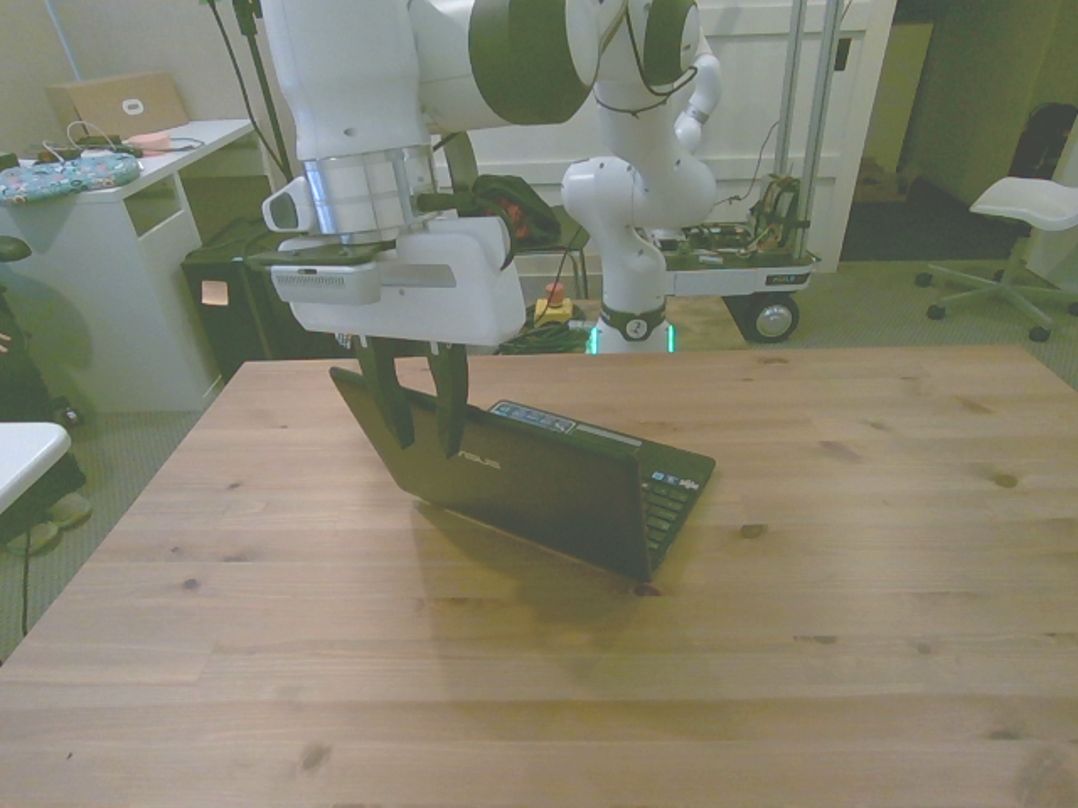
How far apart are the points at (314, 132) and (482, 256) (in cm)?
12.3
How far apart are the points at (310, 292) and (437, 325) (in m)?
0.119
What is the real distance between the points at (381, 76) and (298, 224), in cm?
11.4
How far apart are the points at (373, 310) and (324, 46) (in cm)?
16.4
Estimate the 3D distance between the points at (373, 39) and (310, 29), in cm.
3.3
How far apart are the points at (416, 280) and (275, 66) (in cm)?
14.6
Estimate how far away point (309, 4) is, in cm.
35.6
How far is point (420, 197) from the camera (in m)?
0.413
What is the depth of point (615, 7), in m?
0.514
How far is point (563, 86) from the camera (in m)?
0.414
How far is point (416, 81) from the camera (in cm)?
40.7
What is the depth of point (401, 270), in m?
0.433
